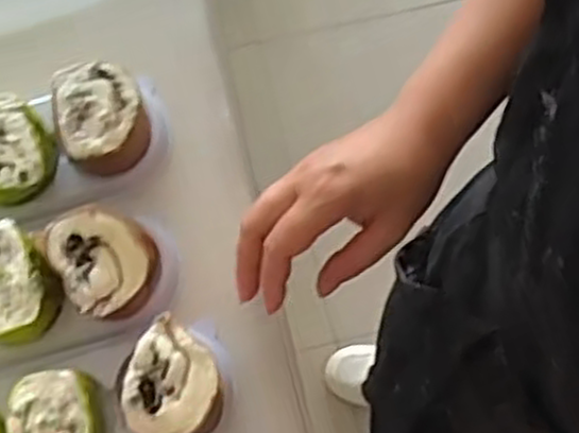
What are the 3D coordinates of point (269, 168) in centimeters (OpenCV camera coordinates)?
(-4.0, -9.5, 163.4)

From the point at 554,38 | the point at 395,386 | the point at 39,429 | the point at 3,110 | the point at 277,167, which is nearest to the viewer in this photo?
the point at 554,38

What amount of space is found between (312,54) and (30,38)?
3.595ft

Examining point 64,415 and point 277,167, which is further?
point 277,167

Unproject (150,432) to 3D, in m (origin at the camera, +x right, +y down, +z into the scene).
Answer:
(-0.078, 0.122, 0.454)

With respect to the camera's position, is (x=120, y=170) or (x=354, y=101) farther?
(x=354, y=101)

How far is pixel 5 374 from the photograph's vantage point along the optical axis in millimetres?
515

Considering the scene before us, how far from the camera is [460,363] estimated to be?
0.49 metres

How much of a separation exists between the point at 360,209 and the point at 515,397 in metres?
0.14

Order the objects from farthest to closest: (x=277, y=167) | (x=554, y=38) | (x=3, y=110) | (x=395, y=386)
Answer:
(x=277, y=167) > (x=395, y=386) > (x=3, y=110) > (x=554, y=38)

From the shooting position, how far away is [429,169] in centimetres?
48.1

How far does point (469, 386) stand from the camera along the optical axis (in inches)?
19.16

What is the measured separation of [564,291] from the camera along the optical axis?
34.0 cm

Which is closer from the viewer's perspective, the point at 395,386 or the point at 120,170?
the point at 120,170

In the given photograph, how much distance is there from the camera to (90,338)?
20.55 inches

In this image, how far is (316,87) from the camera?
1.66 meters

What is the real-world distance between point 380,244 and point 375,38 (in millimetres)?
1243

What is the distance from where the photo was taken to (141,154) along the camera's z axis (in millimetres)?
552

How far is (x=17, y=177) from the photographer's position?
20.13 inches

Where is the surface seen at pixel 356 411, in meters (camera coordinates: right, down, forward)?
(0.119, 0.347, 1.445)

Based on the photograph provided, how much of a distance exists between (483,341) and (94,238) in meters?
0.23

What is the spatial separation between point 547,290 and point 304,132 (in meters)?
1.33

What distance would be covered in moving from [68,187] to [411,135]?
22.7 centimetres
